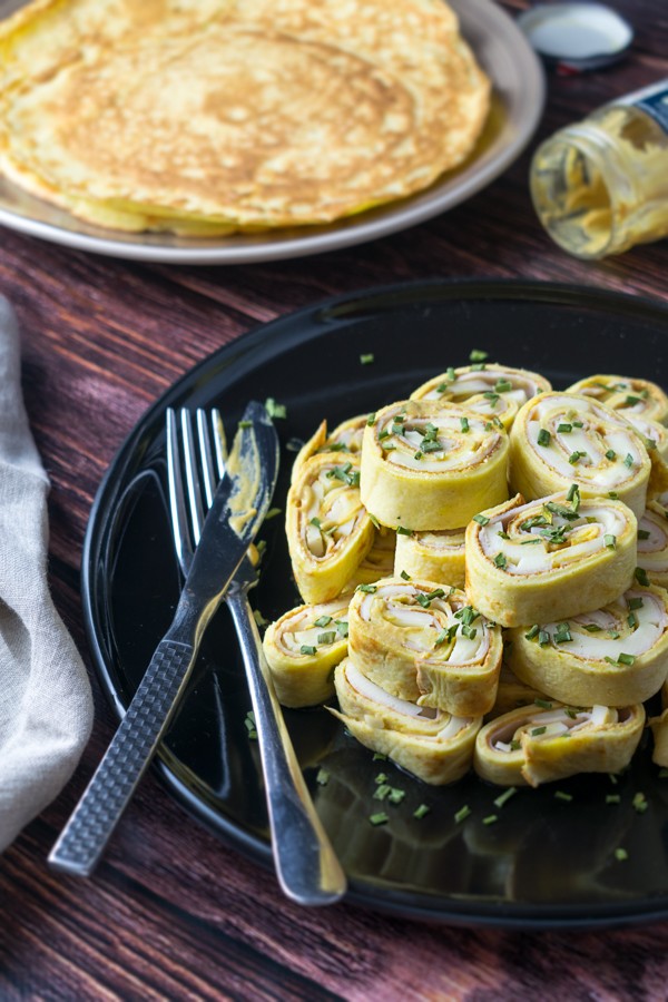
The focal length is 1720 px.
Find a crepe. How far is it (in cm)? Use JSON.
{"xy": [550, 558], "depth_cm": 51.8}
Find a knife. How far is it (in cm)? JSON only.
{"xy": [176, 644], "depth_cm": 53.7}
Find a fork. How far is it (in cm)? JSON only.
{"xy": [273, 736], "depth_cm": 50.9}
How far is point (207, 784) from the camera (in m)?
0.505
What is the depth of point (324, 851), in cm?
47.8
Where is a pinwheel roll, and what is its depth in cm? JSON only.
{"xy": [556, 743], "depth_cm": 49.7}
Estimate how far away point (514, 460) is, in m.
0.563
